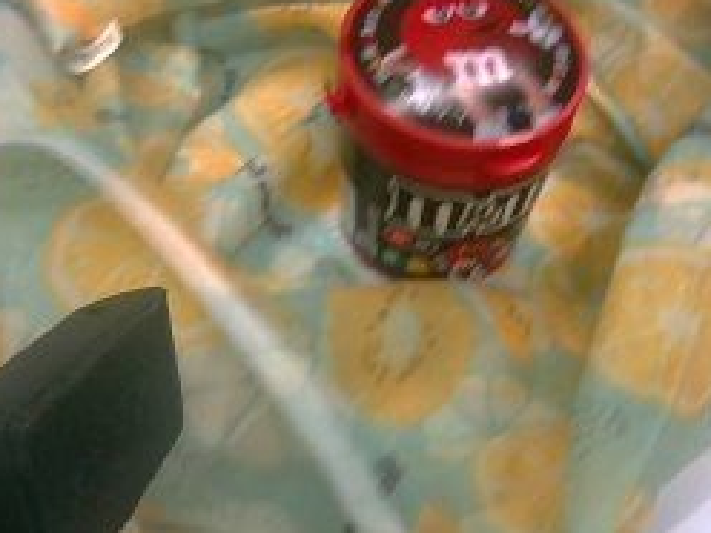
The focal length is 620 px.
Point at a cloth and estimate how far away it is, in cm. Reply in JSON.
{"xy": [399, 365], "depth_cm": 17.2}
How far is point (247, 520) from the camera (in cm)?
13.7
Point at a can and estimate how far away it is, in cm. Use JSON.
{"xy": [454, 133], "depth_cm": 14.6}
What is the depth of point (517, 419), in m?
0.179
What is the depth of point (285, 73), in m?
0.234
